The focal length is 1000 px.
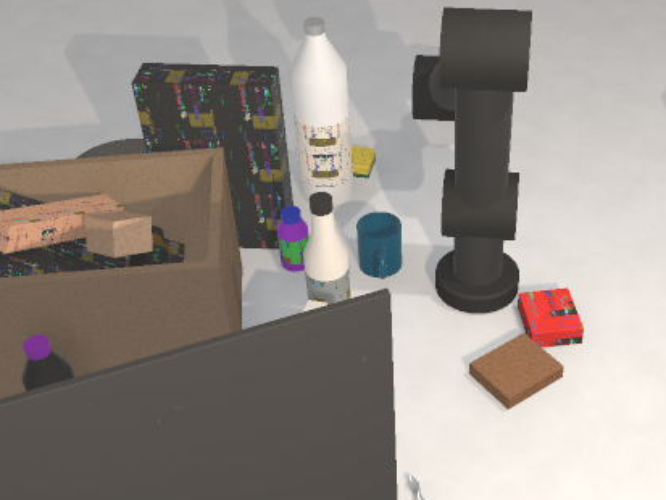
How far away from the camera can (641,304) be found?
143.8cm

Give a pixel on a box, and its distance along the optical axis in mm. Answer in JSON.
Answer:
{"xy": [118, 234], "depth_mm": 1290}

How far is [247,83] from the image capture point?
55.55 inches

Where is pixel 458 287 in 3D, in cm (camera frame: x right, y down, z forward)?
(18.3, 5.5, 143.9)

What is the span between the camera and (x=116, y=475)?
2.632 ft

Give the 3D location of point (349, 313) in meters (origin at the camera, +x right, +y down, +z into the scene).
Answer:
(0.013, 0.050, 0.784)

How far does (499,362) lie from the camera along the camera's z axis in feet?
4.38

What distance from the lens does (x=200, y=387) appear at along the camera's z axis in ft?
2.55

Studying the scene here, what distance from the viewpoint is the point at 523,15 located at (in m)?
1.14

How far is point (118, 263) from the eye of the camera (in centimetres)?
138.0

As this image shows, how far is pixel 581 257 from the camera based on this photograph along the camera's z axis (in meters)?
1.53
